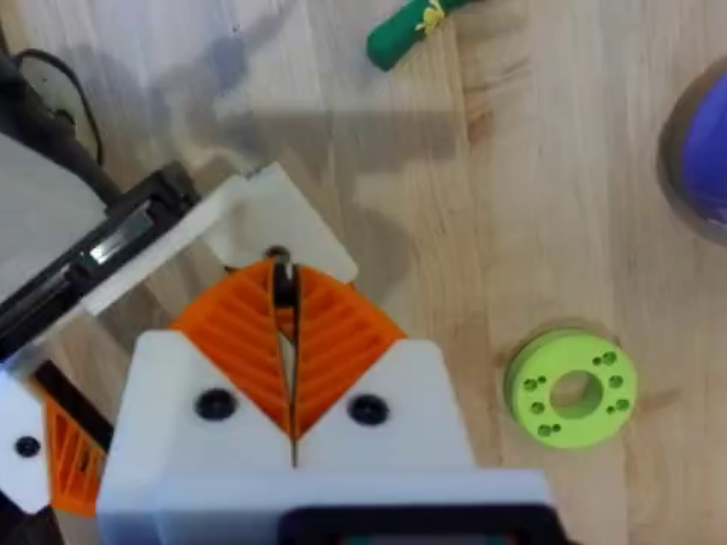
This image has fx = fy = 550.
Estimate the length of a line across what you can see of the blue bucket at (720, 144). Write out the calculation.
Actual size ≈ 11.5 cm
Edges: (709, 67), (709, 238)
Size in the image = 238 − 67 = 171 px
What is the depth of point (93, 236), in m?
0.190
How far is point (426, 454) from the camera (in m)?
0.112
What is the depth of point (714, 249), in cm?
38.9
